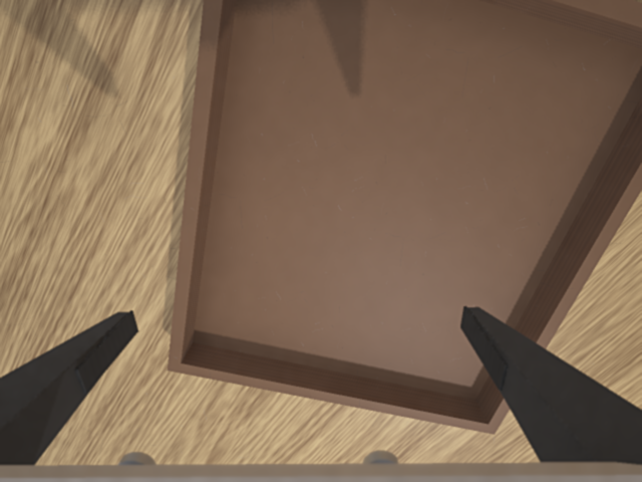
Looking at this photo, what's the depth of the tray at (398, 190)?
Options: 187 mm | 98 mm | 51 mm
187 mm
Looking at this photo, what's the depth of the surface at (144, 150)?
Options: 184 mm | 88 mm
184 mm
Looking at this photo, what's the depth of the surface at (167, 388)?
Options: 146 mm | 245 mm
245 mm
Looking at this photo, what's the depth of the surface at (208, 396)?
Options: 59 mm | 121 mm | 506 mm | 247 mm
247 mm
Looking at this photo, what's the depth of the surface at (393, 232)?
Options: 196 mm | 418 mm
196 mm
Looking at this photo, what's the depth of the surface at (373, 66)?
Options: 35 mm | 165 mm | 16 mm | 76 mm
165 mm
The surface at (74, 170) — depth?
Options: 122 mm | 289 mm | 80 mm | 188 mm
188 mm
What's the depth of the surface at (522, 187) in this frame?
Options: 842 mm | 186 mm | 395 mm
186 mm
